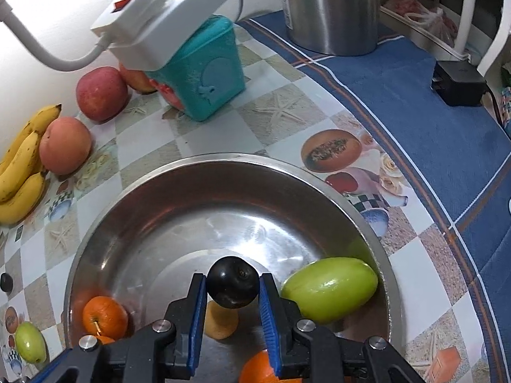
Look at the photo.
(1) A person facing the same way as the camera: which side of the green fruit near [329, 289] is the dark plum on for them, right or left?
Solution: Left.
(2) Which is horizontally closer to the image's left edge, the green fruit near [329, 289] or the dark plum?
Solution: The dark plum.
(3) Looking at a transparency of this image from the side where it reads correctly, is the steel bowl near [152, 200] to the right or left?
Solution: Left.
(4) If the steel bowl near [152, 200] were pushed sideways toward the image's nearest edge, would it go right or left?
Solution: Left.
